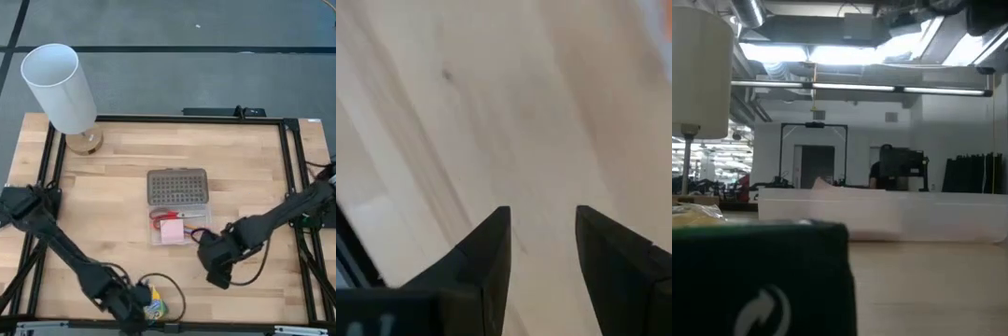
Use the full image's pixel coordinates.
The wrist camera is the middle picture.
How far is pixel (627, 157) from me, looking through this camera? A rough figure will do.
Around 18 cm

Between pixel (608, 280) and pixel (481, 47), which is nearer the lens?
Pixel (608, 280)

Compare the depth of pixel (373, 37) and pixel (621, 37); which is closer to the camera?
Pixel (621, 37)

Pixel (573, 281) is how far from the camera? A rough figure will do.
Around 21 cm

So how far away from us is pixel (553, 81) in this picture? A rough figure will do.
Around 17 cm

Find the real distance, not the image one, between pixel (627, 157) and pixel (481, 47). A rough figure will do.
Around 11 cm

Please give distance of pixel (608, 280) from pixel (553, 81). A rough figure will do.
Around 12 cm

